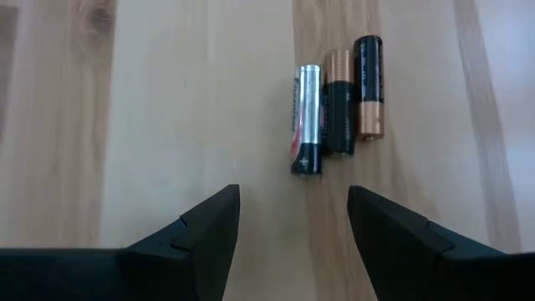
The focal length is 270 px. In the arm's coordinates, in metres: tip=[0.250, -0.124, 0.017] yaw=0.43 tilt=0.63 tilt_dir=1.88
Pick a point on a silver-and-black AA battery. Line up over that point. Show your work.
Silver-and-black AA battery: pixel (307, 84)
Going straight down, the gripper lands at: (291, 202)
Offset right in the image ≈ 0.006 m
Offset up in the image ≈ 0.048 m
Image right, in the arm's axes = (cos(yaw), sin(yaw)) = (cos(0.43), sin(0.43)) = (0.909, 0.417)
Image up, in the arm's axes = (-sin(yaw), cos(yaw)) = (-0.417, 0.909)
Move = offset right * image right + offset up * image up = 0.006 * (0.909, 0.417) + 0.048 * (-0.417, 0.909) = (-0.015, 0.046) m
Goal = tip + move = (0.250, -0.124) + (-0.015, 0.046) = (0.235, -0.078) m
Length of the move = sqrt((-0.015)^2 + 0.046^2) = 0.048 m
Already lined up (within 0.02 m)? 0.048 >= 0.02, so no
